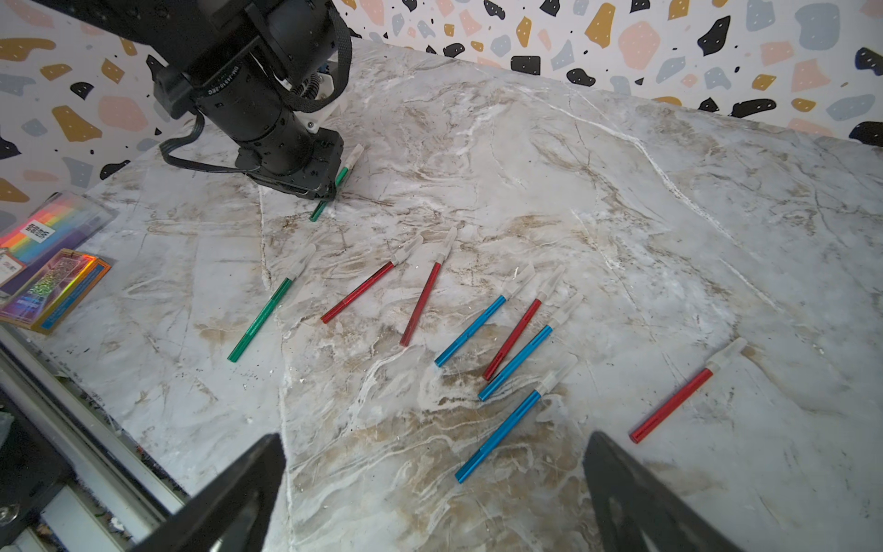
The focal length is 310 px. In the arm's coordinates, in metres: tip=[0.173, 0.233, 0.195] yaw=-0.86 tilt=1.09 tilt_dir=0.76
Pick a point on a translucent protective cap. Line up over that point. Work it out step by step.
Translucent protective cap: at (406, 250)
Spot straight below the gripper: (457, 488)
Offset right in the picture ≈ -0.052 m
Offset up in the picture ≈ 0.216 m
Picture right, in the arm's axes = (cos(yaw), sin(yaw)) = (cos(-0.86), sin(-0.86)) = (0.652, -0.758)
Picture up, in the arm's axes = (-sin(yaw), cos(yaw)) = (0.758, 0.652)
Move = offset right × picture right + offset up × picture up = -0.052 × (0.652, -0.758) + 0.216 × (0.758, 0.652) = (0.130, 0.180) m
New position = tip + move = (0.173, 0.233) + (0.130, 0.180) = (0.303, 0.413) m
Length of the move = √(0.130² + 0.180²) = 0.222 m
Lined up to begin with (within 0.02 m)? 0.222 ≥ 0.02, so no
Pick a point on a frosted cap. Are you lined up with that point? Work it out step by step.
Frosted cap: at (513, 286)
Spot straight below the gripper: (457, 488)
Offset right in the picture ≈ 0.064 m
Offset up in the picture ≈ 0.165 m
Picture right, in the arm's axes = (cos(yaw), sin(yaw)) = (cos(-0.86), sin(-0.86)) = (0.652, -0.758)
Picture up, in the arm's axes = (-sin(yaw), cos(yaw)) = (0.758, 0.652)
Move = offset right × picture right + offset up × picture up = 0.064 × (0.652, -0.758) + 0.165 × (0.758, 0.652) = (0.167, 0.059) m
New position = tip + move = (0.173, 0.233) + (0.167, 0.059) = (0.340, 0.292) m
Length of the move = √(0.167² + 0.059²) = 0.177 m
Lined up (within 0.02 m)? 0.177 ≥ 0.02, so no
